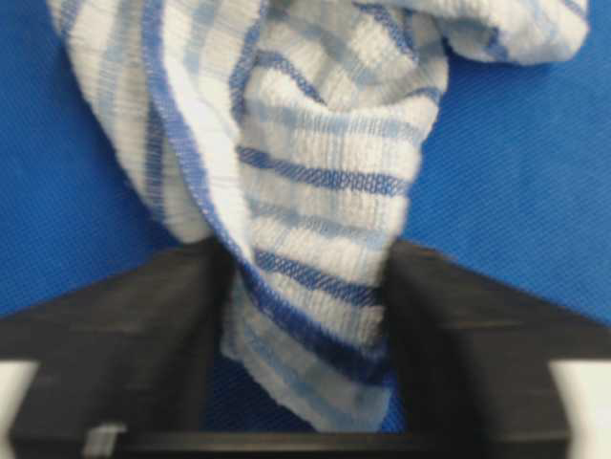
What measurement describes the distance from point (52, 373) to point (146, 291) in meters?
0.029

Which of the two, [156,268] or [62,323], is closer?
[62,323]

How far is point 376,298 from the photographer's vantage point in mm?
131

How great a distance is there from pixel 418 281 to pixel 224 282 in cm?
5.6

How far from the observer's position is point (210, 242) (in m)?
0.150

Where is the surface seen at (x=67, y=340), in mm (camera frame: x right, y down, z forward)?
(-35, 18, 92)

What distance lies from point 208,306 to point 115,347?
5.2cm

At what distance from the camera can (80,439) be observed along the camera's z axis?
0.270 feet

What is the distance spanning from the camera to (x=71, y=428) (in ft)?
0.270

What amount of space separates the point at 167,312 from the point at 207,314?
0.033 m

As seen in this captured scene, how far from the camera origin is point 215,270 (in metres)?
0.141

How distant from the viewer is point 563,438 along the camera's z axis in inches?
2.82

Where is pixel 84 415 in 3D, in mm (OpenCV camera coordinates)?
(-29, 26, 83)

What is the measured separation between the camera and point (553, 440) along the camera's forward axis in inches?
2.82

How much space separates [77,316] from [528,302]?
0.076 m

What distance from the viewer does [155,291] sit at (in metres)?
0.113

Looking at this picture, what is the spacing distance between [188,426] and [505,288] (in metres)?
0.070

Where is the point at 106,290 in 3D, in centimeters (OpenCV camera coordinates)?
(-3.4, 1.2, 11.0)

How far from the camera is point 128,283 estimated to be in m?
0.114
